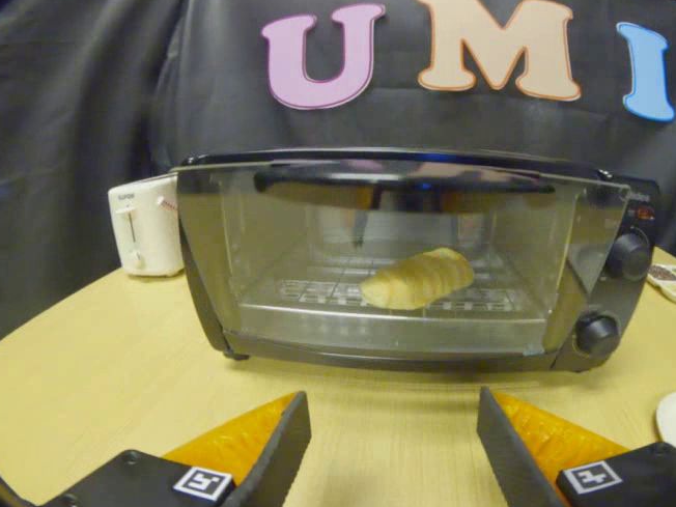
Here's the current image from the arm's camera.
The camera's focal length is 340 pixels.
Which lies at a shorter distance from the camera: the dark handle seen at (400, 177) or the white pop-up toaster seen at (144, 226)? The dark handle is closest.
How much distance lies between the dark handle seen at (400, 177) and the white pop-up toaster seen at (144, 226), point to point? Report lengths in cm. approx 45.7 cm
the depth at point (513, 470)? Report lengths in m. Roughly 0.080 m from the viewpoint.
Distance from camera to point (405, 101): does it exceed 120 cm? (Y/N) N
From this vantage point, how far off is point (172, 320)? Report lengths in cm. That's 38.6 cm.
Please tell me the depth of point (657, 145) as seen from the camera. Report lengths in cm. Around 48.7 cm.
